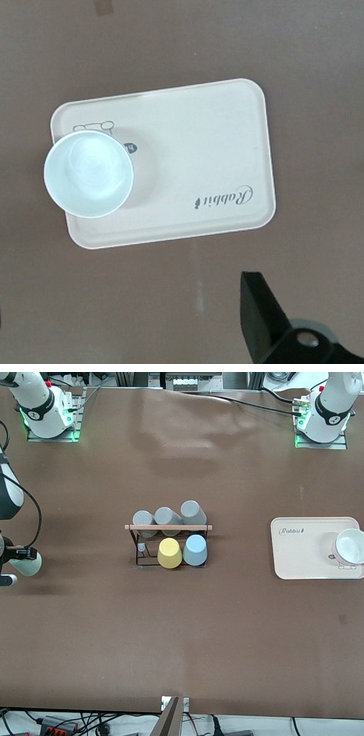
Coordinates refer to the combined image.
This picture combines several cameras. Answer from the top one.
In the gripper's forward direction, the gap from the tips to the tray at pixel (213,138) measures 42 centimetres.
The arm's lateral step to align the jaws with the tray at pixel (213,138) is 10 centimetres right.
